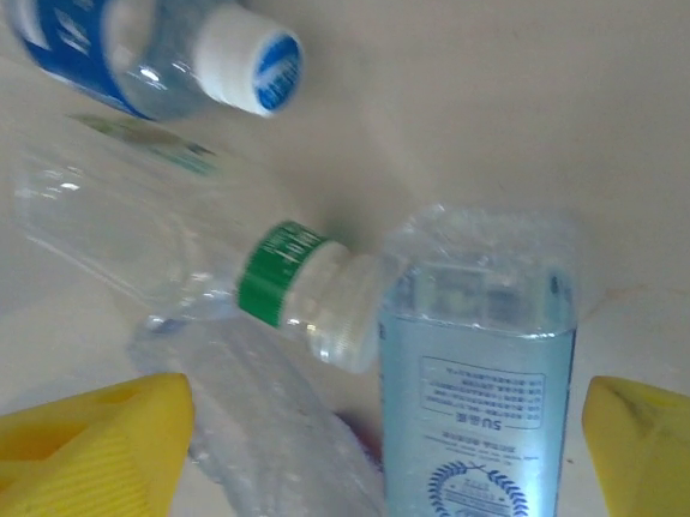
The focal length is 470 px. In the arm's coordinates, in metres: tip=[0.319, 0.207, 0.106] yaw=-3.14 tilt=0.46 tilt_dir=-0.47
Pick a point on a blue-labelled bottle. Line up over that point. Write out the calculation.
Blue-labelled bottle: at (478, 316)
Spot straight below the gripper: (442, 323)
Gap right in the image ≈ 0.010 m
Gap up in the image ≈ 0.004 m
Image right, in the arm's axes = (cos(yaw), sin(yaw)) = (cos(-3.14), sin(-3.14)) = (-1.000, -0.002)
Image up, in the arm's axes = (-sin(yaw), cos(yaw)) = (0.002, -1.000)
Move = gap right · image right + gap up · image up = 0.010 · (-1.000, -0.002) + 0.004 · (0.002, -1.000) = (-0.010, -0.004) m
New position = tip + move = (0.319, 0.207) + (-0.010, -0.004) = (0.309, 0.203) m
Distance to move = √((-0.010)² + (-0.004)²) = 0.011 m
Lined up already (within 0.02 m)? 0.011 < 0.02, so yes
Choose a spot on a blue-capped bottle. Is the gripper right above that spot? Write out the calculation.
Blue-capped bottle: at (139, 24)
Spot straight below the gripper: (442, 323)
Gap right in the image ≈ -0.100 m
Gap up in the image ≈ 0.080 m
Image right, in the arm's axes = (cos(yaw), sin(yaw)) = (cos(-3.14), sin(-3.14)) = (-1.000, -0.002)
Image up, in the arm's axes = (-sin(yaw), cos(yaw)) = (0.002, -1.000)
Move = gap right · image right + gap up · image up = -0.100 · (-1.000, -0.002) + 0.080 · (0.002, -1.000) = (0.100, -0.080) m
New position = tip + move = (0.319, 0.207) + (0.100, -0.080) = (0.419, 0.127) m
Distance to move = √(0.100² + (-0.080)²) = 0.128 m
Lined up (within 0.02 m)? 0.128 ≥ 0.02, so no
